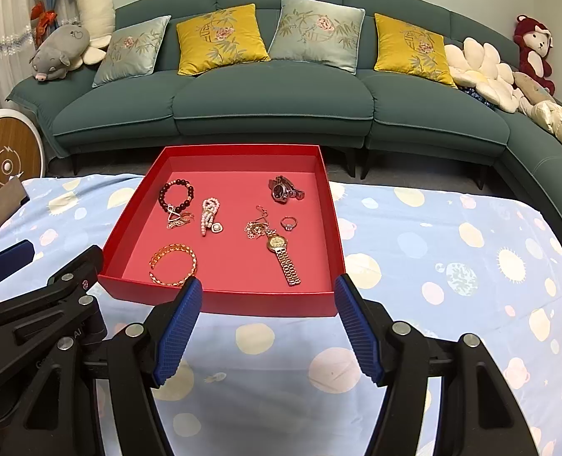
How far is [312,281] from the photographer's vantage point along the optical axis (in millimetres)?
262

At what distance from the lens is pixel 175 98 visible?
0.779 meters

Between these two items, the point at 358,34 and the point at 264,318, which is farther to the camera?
the point at 358,34

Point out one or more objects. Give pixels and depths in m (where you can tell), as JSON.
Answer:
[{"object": "pale blue cloth", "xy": [454, 240], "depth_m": 0.297}, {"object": "dark teal sofa", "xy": [267, 103], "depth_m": 0.760}, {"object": "shallow red cardboard tray", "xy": [221, 303], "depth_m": 0.214}, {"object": "ring", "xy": [288, 224]}]

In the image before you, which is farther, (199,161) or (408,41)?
(408,41)

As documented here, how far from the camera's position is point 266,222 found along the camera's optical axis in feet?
1.049

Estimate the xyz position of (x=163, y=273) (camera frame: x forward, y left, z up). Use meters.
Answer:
(0.260, 0.129, -0.053)

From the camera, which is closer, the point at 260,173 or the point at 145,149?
the point at 260,173

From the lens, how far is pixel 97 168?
1.102 metres

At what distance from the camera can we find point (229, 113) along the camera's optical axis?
0.773 m

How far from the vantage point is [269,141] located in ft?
2.859

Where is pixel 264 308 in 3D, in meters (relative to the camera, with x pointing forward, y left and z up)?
(0.217, 0.014, -0.070)

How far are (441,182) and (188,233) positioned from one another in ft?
3.792

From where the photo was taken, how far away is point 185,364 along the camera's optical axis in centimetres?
19.6

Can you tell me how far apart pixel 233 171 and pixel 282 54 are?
92.3cm

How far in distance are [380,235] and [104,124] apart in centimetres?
104.1

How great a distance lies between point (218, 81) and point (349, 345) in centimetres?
93.0

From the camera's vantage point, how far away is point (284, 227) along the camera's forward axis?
1.025 ft
